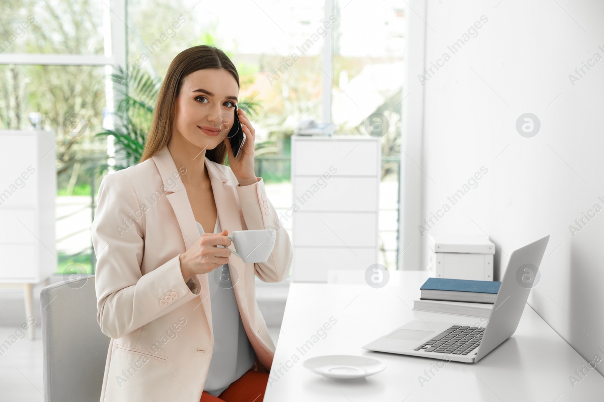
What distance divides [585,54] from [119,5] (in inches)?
164

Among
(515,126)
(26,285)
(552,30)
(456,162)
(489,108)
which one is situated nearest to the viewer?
(552,30)

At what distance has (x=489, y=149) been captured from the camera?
2.28 m

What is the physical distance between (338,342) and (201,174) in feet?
2.28

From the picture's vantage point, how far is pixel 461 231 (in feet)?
9.16

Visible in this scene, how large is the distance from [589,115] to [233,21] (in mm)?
3712

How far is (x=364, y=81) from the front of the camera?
4629 millimetres

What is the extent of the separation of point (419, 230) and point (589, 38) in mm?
3250

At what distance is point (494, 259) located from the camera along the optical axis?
7.07 feet

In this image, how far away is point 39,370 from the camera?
10.8ft

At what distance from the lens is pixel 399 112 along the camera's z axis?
4.61 metres

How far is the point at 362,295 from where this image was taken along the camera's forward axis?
1975 millimetres

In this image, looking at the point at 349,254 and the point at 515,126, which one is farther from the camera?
the point at 349,254

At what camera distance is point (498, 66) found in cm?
219

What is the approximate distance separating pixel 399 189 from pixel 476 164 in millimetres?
2216

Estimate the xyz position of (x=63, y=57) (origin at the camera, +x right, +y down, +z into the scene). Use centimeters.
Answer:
(-205, -124, 457)

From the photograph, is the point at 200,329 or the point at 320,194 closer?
the point at 200,329

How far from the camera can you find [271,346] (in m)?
1.68

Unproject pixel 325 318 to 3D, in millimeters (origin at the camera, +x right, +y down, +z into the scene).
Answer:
(74, 370, 1669)

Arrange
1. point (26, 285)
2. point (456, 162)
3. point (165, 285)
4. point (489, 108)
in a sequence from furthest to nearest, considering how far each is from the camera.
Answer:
point (26, 285) → point (456, 162) → point (489, 108) → point (165, 285)

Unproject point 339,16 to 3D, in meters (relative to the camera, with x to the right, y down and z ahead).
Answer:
(0.32, -1.60, 4.60)

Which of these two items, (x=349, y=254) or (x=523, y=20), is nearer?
(x=523, y=20)

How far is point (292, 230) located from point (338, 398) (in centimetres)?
305
